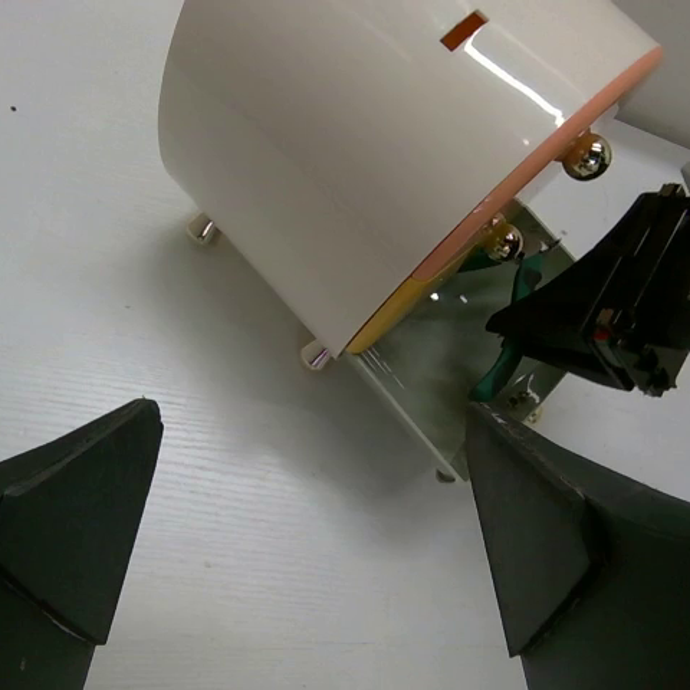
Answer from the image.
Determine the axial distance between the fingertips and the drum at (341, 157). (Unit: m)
about 0.13 m
